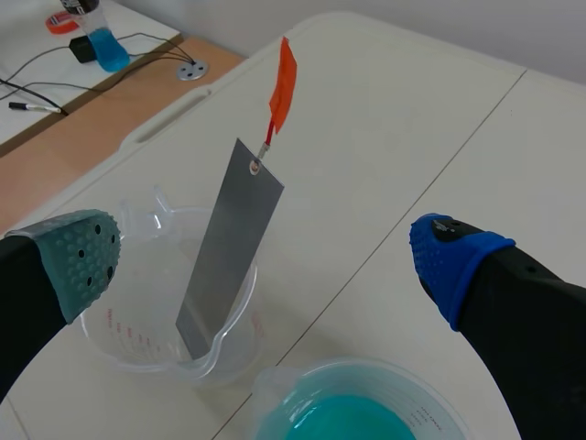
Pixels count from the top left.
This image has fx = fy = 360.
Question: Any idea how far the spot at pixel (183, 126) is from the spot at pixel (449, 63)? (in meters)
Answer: They're about 0.305 meters apart.

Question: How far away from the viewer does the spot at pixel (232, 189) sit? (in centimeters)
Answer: Roughly 18.8 centimeters from the viewpoint.

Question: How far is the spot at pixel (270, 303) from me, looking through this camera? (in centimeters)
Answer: 27.0 centimeters or so.

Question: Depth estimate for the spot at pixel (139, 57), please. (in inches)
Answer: About 33.9 inches.

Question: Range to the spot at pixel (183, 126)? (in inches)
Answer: I'd say 15.2 inches.

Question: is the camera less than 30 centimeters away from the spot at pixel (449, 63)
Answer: no

